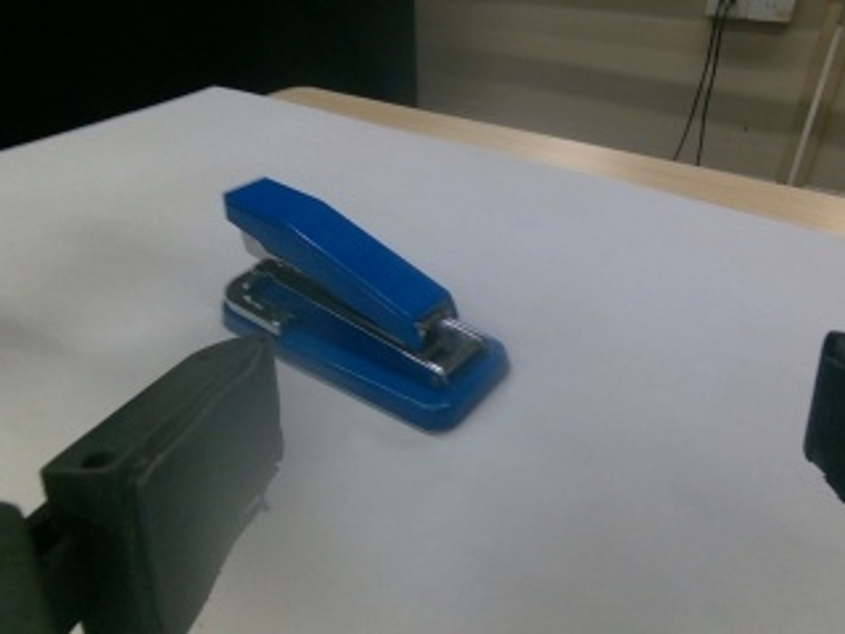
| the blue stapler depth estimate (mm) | 228 |
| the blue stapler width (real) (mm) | 57 |
